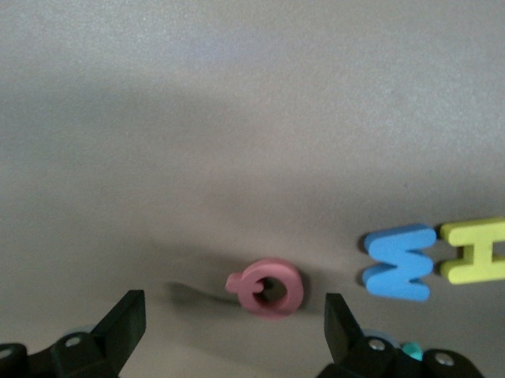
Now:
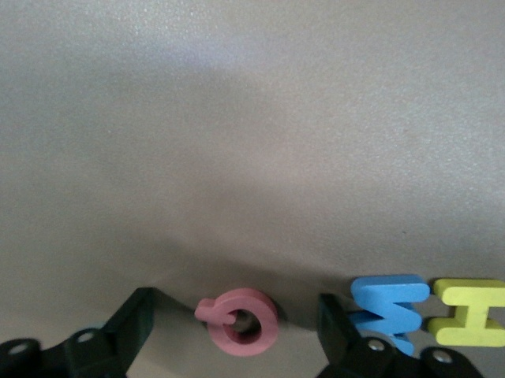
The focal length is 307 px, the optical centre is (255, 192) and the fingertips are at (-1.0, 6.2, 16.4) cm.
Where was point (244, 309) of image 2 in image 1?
[270, 277]
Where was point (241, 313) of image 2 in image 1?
[267, 280]
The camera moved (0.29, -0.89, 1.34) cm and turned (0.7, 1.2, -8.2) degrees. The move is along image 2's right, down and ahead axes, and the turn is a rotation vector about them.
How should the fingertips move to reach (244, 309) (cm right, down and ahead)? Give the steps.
Match in image 1: (270, 277)
Lens distortion: small
Without the rotation = (270, 277) rotated by (-0.7, -1.2, 8.2) degrees = (251, 282)
Parallax in y = 282 - 309 = -27 px
Pixels from centre = 282 - 192 = 90 px
Depth = (focal length · move down - pixels from centre · move ahead) / parallax = (307 · (-0.89) - 90 · 1.34) / (-27) = (-273.23 - 120.6) / (-27) = -393.83 / (-27) = 14.6 cm
Right of the camera = (x - centre x) · depth / focal length = (244 - 255) · 14.6 / 307 = -0.5 cm
Down from the camera = (y - centre y) · depth / focal length = (309 - 192) · 14.6 / 307 = 5.6 cm
Offset = (right, down, depth) - fingertips = (-0.5, 5.6, 14.6) - (-1.0, 6.2, 16.4) = (0.5, -0.6, -1.8) cm
Between the fingers? yes
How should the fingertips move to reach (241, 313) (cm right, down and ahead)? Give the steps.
Match in image 1: (267, 280)
Lens distortion: small
Without the rotation = (267, 280) rotated by (-0.7, -1.2, 8.2) degrees = (248, 284)
Parallax in y = 284 - 313 = -29 px
Pixels from centre = 284 - 192 = 92 px
Depth = (focal length · move down - pixels from centre · move ahead) / parallax = (307 · (-0.89) - 92 · 1.34) / (-29) = (-273.23 - 123.28) / (-29) = -396.51 / (-29) = 13.7 cm
Right of the camera = (x - centre x) · depth / focal length = (241 - 255) · 13.7 / 307 = -0.6 cm
Down from the camera = (y - centre y) · depth / focal length = (313 - 192) · 13.7 / 307 = 5.4 cm
Offset = (right, down, depth) - fingertips = (-0.6, 5.4, 13.7) - (-1.0, 6.2, 16.4) = (0.4, -0.8, -2.7) cm
Between the fingers? maybe
